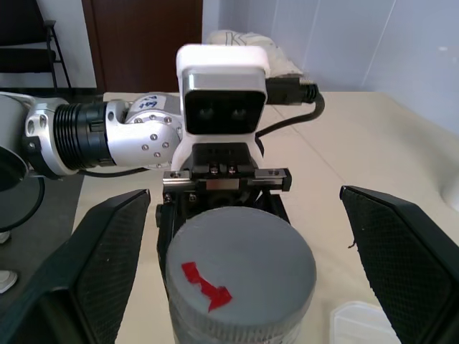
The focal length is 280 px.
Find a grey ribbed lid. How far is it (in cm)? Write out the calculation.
Pixel: (240, 265)
Opposite edges: (165, 275), (315, 275)
Apparent span = 315 − 165 = 150 px
Actual span ≈ 4.5 cm
Distance = focal length × actual span ÷ apparent span = 280 × 4.5 ÷ 150 = 8.4 cm
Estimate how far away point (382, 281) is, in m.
0.078
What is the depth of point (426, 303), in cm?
6.3
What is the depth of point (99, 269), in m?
0.065
